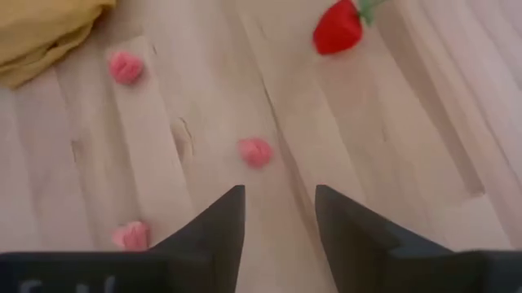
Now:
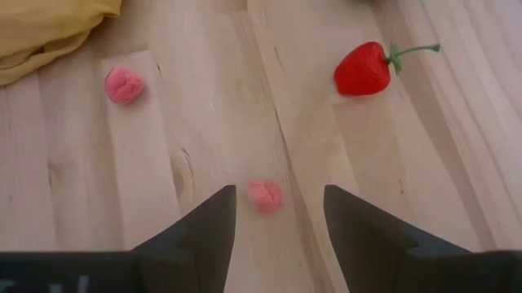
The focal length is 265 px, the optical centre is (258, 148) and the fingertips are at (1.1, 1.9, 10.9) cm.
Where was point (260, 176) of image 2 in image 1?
[250, 135]
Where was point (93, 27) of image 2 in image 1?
[94, 19]
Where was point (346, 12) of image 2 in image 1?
out of view
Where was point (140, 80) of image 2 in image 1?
[139, 63]
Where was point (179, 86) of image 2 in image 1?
[173, 64]
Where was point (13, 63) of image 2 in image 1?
[34, 59]
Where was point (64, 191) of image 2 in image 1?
[86, 165]
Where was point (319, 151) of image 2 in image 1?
[303, 107]
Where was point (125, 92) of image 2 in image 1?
[126, 73]
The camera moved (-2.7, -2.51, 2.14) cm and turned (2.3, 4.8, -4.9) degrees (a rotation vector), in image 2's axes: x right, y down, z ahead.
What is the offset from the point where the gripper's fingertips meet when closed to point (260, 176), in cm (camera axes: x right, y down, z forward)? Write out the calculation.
Same point in image 1: (250, 135)
Lens distortion: small
Corrected for the turn = (250, 135) rotated by (-2.3, -4.8, 4.9) degrees = (228, 144)
Parallax in x = 228 - 260 = -32 px
Pixels from centre = 228 - 258 = -30 px
Depth = (focal length * move right - pixels from centre * move ahead) / parallax = (265 * (-2.7) - (-30) * 2.14) / (-32) = (-715.5 - (-64.2)) / (-32) = -651.3 / (-32) = 20.4 cm
Right of the camera = (x - centre x) * depth / focal length = (260 - 258) * 20.4 / 265 = 0.2 cm
Down from the camera = (y - centre y) * depth / focal length = (176 - 148) * 20.4 / 265 = 2.2 cm
Offset = (right, down, depth) - fingertips = (0.2, 2.2, 20.4) - (1.1, 1.9, 10.9) = (-0.9, 0.3, 9.5) cm
If I closed now, would that point be between the fingertips? no
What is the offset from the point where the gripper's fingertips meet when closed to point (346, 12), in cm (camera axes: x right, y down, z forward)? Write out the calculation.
Same point in image 1: out of view, so can't triangulate
Depth ≈ 24.0 cm
Right of the camera ≈ 8.0 cm
Down from the camera ≈ -12.5 cm
Offset = (right, down, depth) - fingertips = (8.0, -12.5, 24.0) - (1.1, 1.9, 10.9) = (6.9, -14.4, 13.1) cm
If I closed now, would that point be between the fingertips? no
